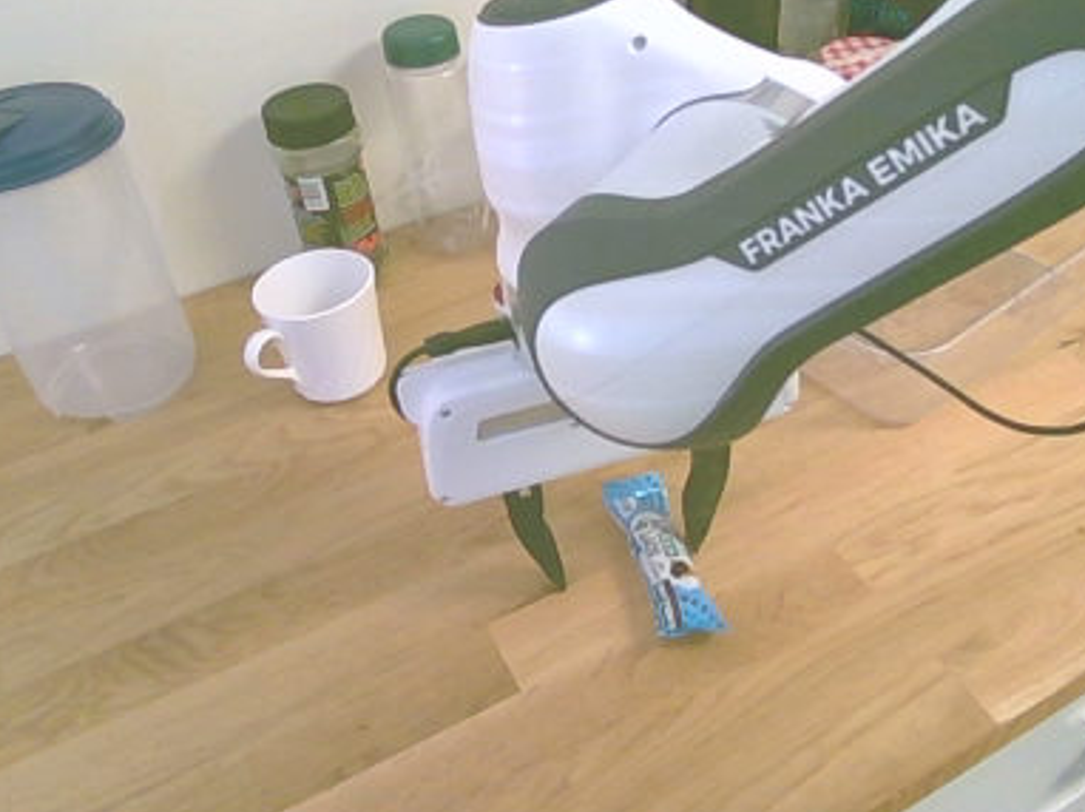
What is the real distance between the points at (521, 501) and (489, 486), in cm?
2.8
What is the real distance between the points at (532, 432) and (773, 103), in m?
0.22
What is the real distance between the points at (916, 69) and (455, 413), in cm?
31.1
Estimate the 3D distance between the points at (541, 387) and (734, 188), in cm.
23.7
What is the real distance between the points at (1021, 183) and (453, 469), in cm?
34.3
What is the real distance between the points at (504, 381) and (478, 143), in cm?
12.1
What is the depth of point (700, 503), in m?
0.63
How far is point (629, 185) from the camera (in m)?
0.38
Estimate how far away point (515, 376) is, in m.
0.53
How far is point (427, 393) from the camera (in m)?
0.53
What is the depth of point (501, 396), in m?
0.53
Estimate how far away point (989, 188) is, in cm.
29.0
